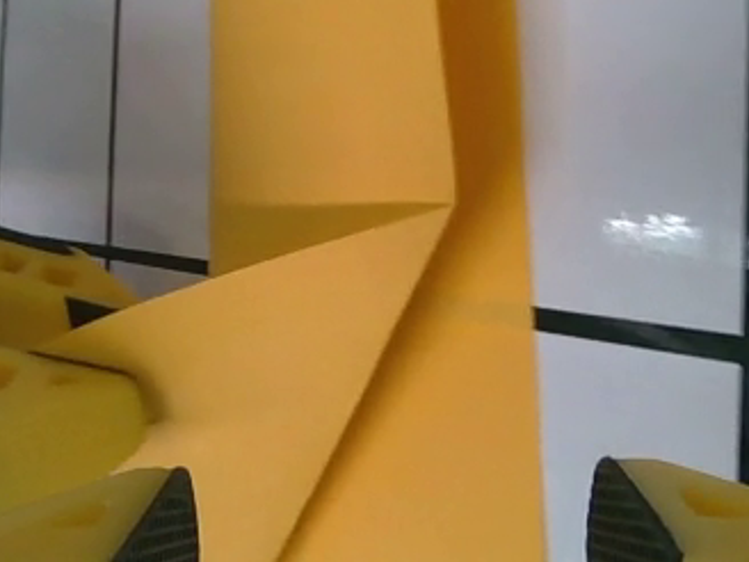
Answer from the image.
**How far ahead along the tool axis is the thin orange-yellow paper sheet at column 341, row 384 from the TCP?**
6.7 centimeters

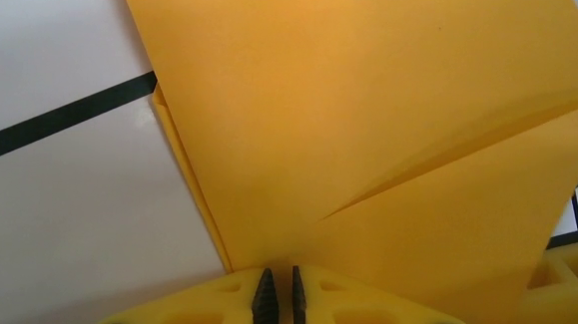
**How far ahead along the tool axis is the orange-yellow paper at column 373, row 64 from the TCP?**
3.2 centimeters

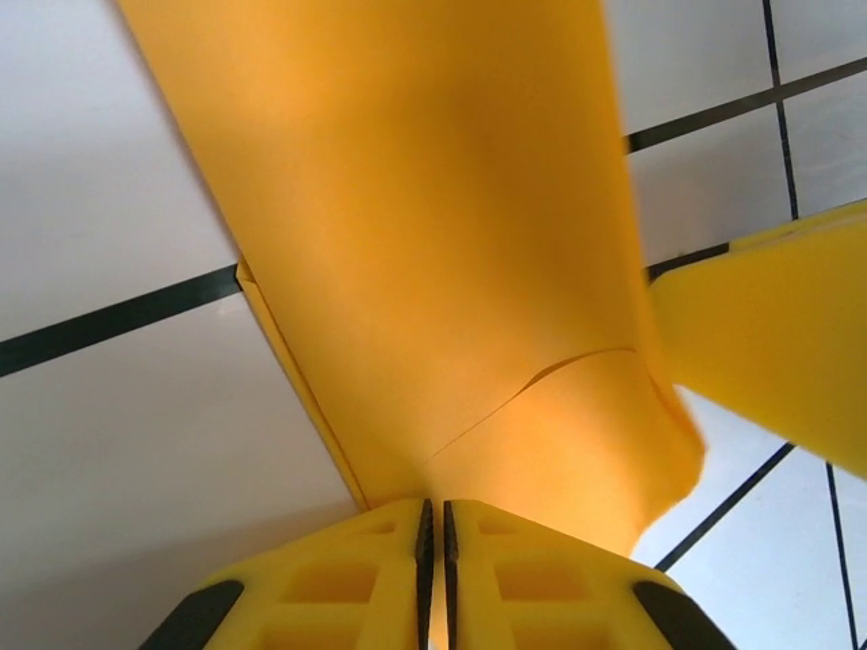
**How far ahead along the tool axis is the orange-yellow paper at column 411, row 161 from the TCP?**
2.4 centimeters

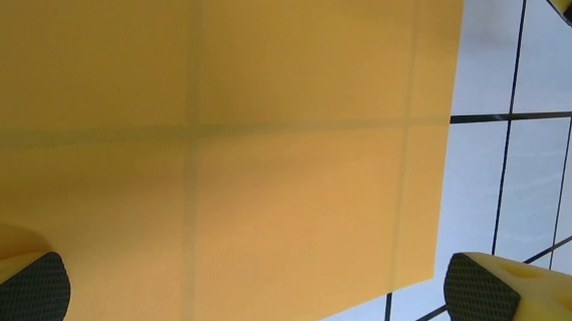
**How far ahead along the tool axis is the thin orange-yellow paper sheet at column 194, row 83 from the TCP?**
3.3 centimeters

